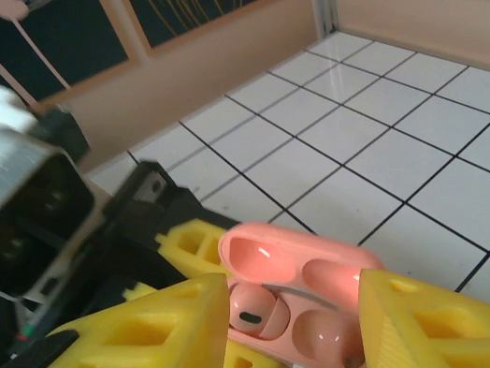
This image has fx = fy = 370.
Gripper-to-salmon-pink earbud alignment offset, please. Use centimetres. Use signs: + is right and up.
-1.0, -2.4
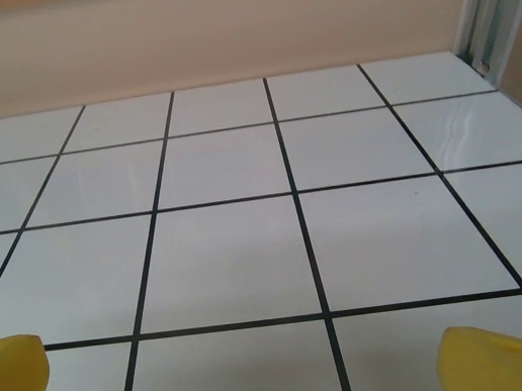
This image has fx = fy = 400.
Gripper-to-white tile at column 254, row 386 alignment offset, please. Use centimetres. Positive means right and up.
+0.9, -8.2
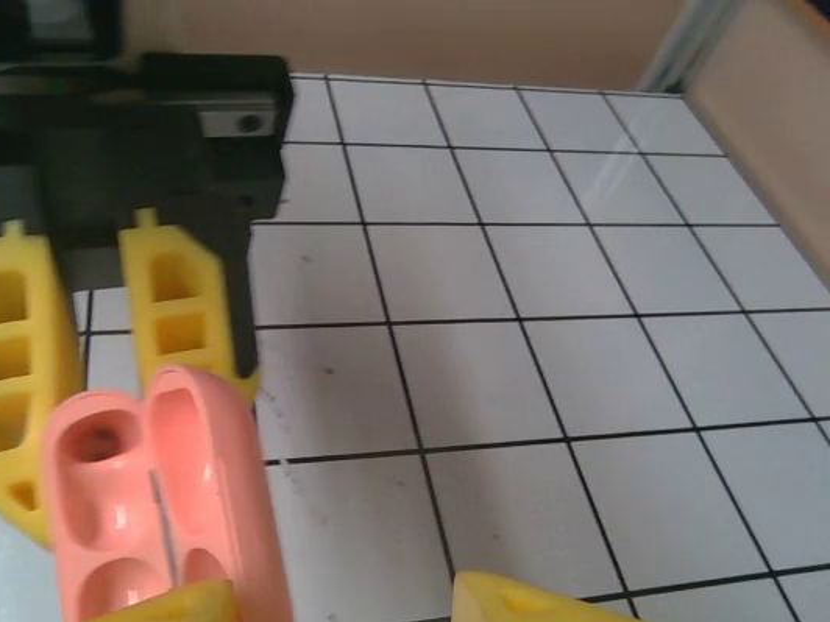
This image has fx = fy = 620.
Gripper-to-coral charging case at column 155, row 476 alignment offset, please. Use centimetres. Positive means right and up.
-3.4, +0.8
